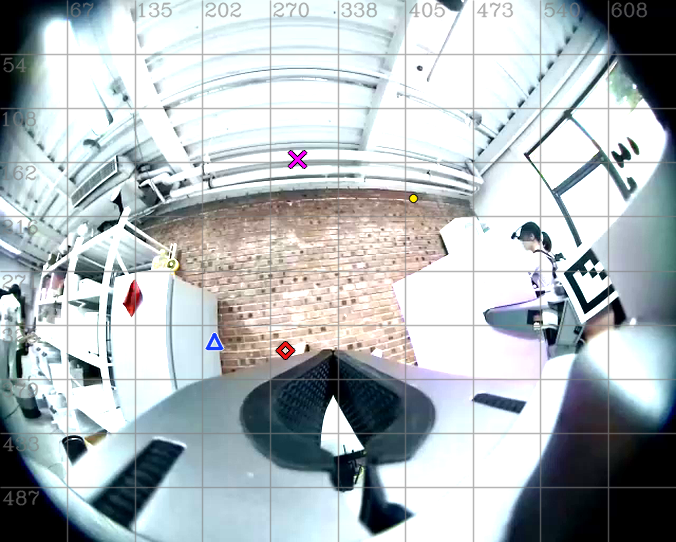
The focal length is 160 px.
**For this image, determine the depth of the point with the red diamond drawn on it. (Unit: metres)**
1.10

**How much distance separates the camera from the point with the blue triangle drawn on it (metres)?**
0.92

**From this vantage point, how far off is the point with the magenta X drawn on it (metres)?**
1.25

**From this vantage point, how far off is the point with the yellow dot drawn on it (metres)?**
1.92

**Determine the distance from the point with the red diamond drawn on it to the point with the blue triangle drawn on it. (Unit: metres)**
0.52

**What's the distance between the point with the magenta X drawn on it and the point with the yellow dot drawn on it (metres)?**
1.54

